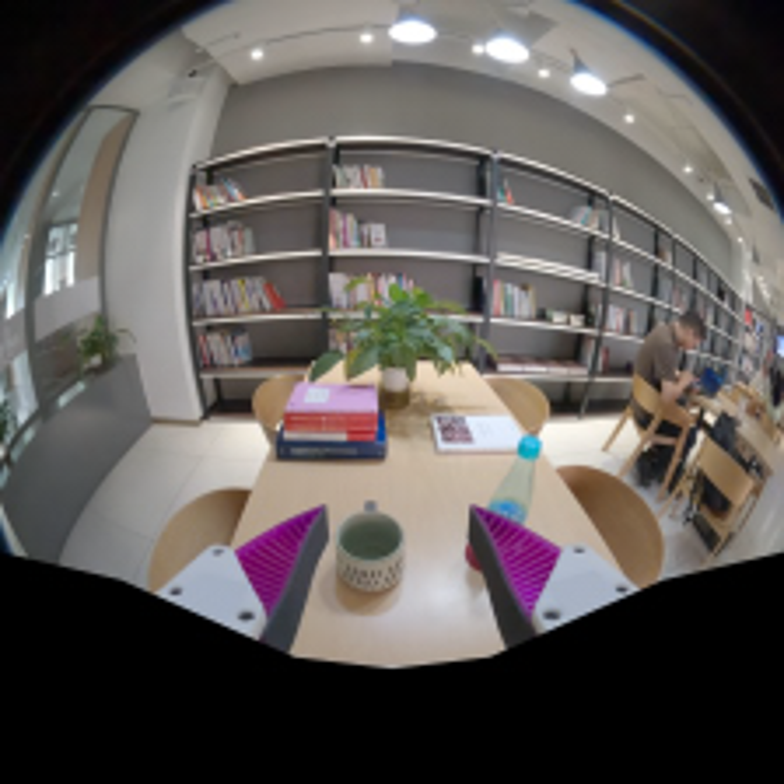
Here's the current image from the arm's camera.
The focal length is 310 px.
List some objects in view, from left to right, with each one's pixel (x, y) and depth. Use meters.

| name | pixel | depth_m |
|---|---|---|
| wooden chair | [211, 519] | 0.547 |
| wooden chair | [267, 404] | 1.017 |
| blue book | [285, 449] | 0.657 |
| pink book | [316, 407] | 0.656 |
| ceramic mug | [369, 547] | 0.451 |
| green potted plant | [400, 330] | 0.773 |
| white book | [453, 432] | 0.771 |
| clear plastic bottle | [512, 498] | 0.369 |
| wooden chair | [530, 407] | 1.134 |
| wooden chair | [649, 400] | 1.292 |

